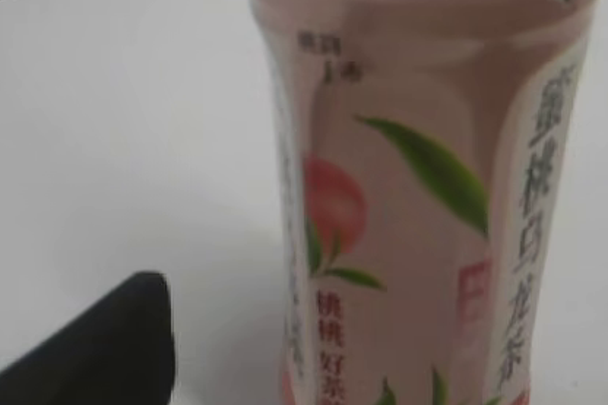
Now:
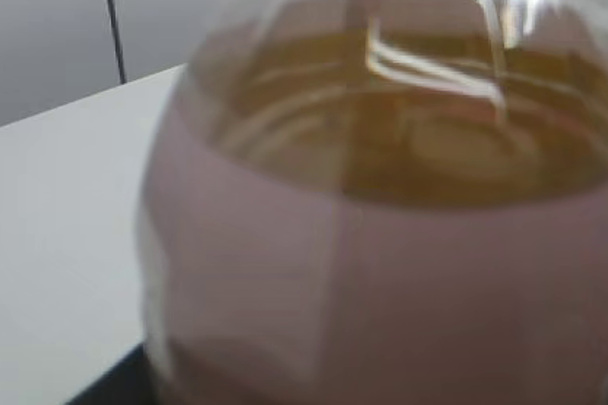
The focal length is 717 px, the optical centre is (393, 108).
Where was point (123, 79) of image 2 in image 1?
out of view
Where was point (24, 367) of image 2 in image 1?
[78, 170]
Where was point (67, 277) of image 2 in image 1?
[104, 106]
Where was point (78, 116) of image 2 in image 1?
out of view
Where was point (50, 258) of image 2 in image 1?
[86, 93]
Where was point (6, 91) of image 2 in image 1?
out of view
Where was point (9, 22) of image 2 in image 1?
out of view
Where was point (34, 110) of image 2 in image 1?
out of view
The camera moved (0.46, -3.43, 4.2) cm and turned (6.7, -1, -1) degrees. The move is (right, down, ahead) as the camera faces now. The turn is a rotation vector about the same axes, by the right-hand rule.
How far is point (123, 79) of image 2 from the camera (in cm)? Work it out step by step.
Same point in image 1: out of view, so can't triangulate
Depth ≈ 54.6 cm
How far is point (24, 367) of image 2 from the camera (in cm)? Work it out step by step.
Same point in image 1: (78, 170)
Lens distortion: small
Without the rotation = (78, 170) rotated by (-6.7, 1, 1) degrees = (86, 249)
Shift in y = 249 - 367 = -118 px
Pixels from centre = 249 - 108 = 141 px
Depth = (focal length * move down - pixels from centre * move ahead) / shift = (717 * (-3.43) - 141 * 4.2) / (-118) = (-2459.31 - 592.2) / (-118) = -3051.51 / (-118) = 25.9 cm
